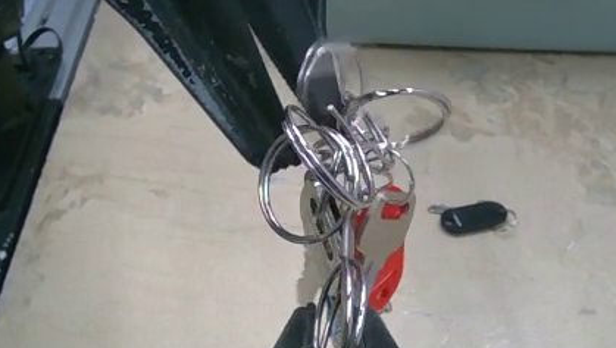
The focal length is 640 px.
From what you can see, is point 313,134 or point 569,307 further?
point 569,307

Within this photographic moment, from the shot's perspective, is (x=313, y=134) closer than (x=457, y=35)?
Yes

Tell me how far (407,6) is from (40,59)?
1.086 feet

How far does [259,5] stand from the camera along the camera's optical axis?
0.126 m

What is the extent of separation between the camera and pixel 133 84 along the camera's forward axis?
1.887 ft

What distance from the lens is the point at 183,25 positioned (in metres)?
0.132

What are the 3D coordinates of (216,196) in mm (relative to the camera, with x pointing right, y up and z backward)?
(-66, -16, -474)

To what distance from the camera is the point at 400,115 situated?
20.91 inches

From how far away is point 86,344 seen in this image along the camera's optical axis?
38.9cm

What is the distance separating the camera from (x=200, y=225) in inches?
17.85

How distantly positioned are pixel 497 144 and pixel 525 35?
13.1 cm

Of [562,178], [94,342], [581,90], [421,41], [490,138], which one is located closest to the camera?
[94,342]

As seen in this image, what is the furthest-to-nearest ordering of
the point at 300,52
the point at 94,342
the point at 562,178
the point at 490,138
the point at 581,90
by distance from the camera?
the point at 581,90 → the point at 490,138 → the point at 562,178 → the point at 94,342 → the point at 300,52

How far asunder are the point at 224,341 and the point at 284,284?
0.054 metres

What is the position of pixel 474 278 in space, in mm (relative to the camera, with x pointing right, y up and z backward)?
(109, -68, -410)

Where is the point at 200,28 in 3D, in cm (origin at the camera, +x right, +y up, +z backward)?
(-2.2, 3.0, -13.5)

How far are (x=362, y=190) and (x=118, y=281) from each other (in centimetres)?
33.7

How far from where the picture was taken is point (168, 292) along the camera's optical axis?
1.353 feet

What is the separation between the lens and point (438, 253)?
426 millimetres

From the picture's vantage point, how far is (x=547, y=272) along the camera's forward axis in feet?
1.344

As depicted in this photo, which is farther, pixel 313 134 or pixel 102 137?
pixel 102 137

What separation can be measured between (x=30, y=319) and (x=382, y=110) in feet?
1.004
